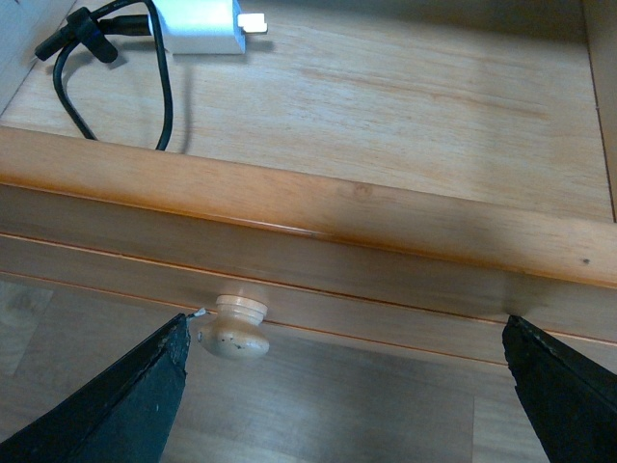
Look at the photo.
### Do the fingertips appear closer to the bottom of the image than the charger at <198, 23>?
yes

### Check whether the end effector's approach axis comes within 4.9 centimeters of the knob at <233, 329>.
yes

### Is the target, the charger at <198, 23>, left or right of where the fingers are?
left

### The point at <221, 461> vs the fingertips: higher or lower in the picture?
lower

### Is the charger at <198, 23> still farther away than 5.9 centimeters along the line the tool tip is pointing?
yes

